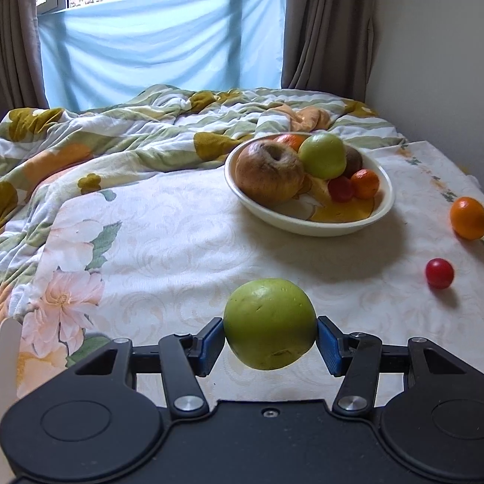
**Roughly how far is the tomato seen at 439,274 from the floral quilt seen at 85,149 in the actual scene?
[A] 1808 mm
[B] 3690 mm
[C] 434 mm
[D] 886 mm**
[D] 886 mm

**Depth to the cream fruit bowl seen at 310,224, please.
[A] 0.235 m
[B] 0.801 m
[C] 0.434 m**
[A] 0.235 m

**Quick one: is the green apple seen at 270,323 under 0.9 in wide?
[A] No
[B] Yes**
[A] No

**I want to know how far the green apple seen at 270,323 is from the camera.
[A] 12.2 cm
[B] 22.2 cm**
[A] 12.2 cm

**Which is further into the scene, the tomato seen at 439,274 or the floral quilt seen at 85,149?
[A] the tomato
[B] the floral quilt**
[B] the floral quilt

